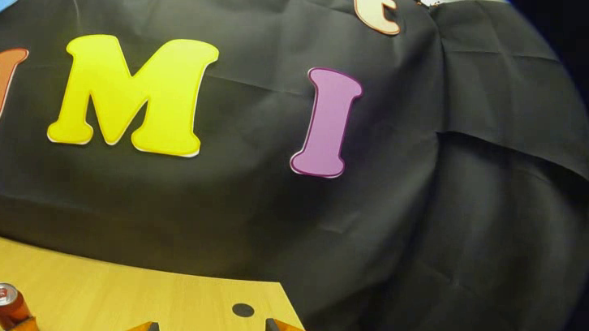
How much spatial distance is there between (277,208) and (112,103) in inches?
18.91

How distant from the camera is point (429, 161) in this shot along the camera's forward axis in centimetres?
75.6

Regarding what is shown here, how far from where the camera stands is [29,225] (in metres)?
0.387

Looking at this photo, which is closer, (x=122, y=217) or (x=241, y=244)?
(x=122, y=217)

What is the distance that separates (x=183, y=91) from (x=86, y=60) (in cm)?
26.1

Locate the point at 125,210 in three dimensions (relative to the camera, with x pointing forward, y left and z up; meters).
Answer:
(0.489, 0.382, -0.108)

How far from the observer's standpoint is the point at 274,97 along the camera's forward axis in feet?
1.895

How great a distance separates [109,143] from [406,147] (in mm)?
785

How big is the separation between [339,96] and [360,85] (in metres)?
0.089

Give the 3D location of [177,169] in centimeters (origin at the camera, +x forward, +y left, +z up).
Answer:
(51.7, 25.1, -0.4)

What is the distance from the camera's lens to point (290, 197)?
2.076 ft

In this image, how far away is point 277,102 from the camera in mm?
581

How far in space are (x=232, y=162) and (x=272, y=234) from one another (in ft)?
0.778

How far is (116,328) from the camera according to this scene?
30.9cm

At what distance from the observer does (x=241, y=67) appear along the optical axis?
0.549 metres

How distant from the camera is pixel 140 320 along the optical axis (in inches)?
14.23

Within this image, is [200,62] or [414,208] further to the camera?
[414,208]

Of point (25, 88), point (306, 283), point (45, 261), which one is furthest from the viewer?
point (306, 283)

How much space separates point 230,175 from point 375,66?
21.29 inches

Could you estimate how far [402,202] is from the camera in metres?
0.745

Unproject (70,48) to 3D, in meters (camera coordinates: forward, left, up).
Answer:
(0.388, 0.481, 0.364)

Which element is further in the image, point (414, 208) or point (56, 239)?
point (414, 208)

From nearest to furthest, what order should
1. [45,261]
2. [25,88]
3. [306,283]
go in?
[25,88] → [45,261] → [306,283]
